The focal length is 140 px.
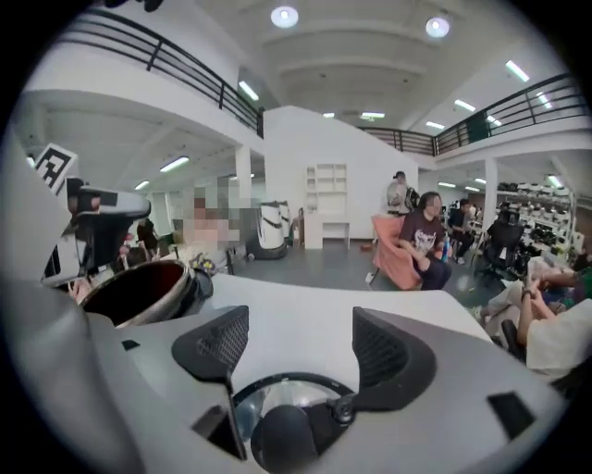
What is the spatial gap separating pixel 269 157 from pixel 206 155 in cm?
186.2

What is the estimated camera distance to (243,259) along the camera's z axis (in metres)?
2.70

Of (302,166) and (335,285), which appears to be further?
(302,166)

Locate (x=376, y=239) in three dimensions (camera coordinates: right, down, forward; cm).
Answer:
(194.4, 0.1, 329.7)

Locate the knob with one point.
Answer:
(282, 439)

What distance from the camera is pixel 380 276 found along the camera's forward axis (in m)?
1.84

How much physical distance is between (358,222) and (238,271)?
9.520 ft

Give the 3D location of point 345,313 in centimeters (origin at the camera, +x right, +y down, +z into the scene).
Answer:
(12.9, 21.1, 36.3)

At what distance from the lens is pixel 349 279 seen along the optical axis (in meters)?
1.89

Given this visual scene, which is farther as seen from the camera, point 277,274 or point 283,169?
point 283,169

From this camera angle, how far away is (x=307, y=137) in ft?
9.93

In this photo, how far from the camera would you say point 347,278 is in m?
1.92

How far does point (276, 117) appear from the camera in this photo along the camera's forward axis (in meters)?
3.03

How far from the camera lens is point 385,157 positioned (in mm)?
2807

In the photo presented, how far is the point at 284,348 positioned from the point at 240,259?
2676mm

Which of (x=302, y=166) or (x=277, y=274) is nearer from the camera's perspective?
(x=277, y=274)

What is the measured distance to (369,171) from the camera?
2960mm

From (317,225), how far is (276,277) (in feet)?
4.83
